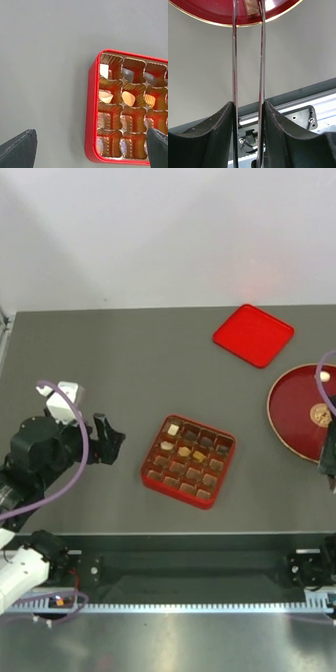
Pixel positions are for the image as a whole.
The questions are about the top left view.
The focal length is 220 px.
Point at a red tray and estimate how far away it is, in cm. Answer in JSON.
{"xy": [91, 117], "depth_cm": 35.2}
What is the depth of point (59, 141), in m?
0.359
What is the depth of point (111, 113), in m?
0.387
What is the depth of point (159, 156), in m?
0.119
